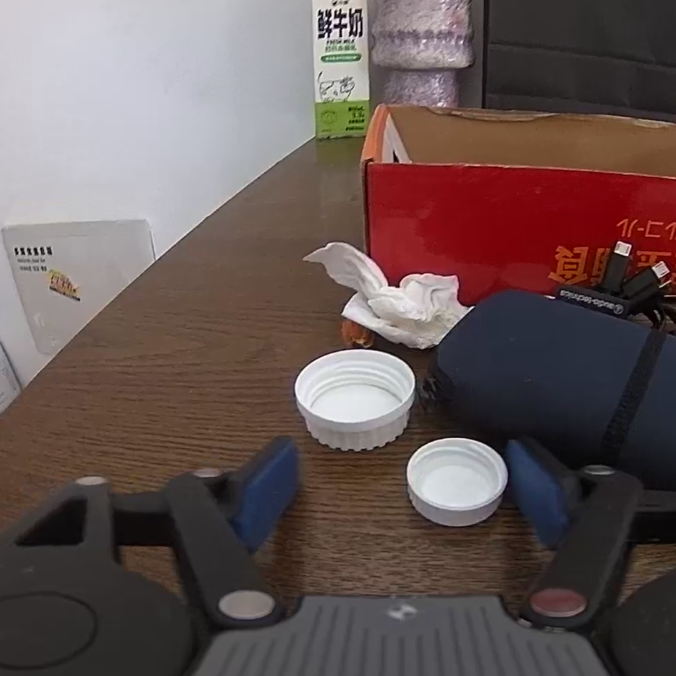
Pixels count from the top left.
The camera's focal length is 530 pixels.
> If the small white cap at [457, 481] and the larger white cap at [354, 388] were accidentally swapped, on which side of the larger white cap at [354, 388] would the small white cap at [457, 481] then be, left or right?
left
> After spinning the image a half circle, would the navy zip case at [623, 398] lie left or right of centre?
left
> Suppose the wrist-camera picture is spun 180 degrees. Of the crumpled tissue or the small white cap at [457, 481], which ends up closer to the image's bottom?
the crumpled tissue
> If I tell someone standing where the camera is to look left of the small white cap at [457, 481] to find the larger white cap at [354, 388], is that correct advice?
yes
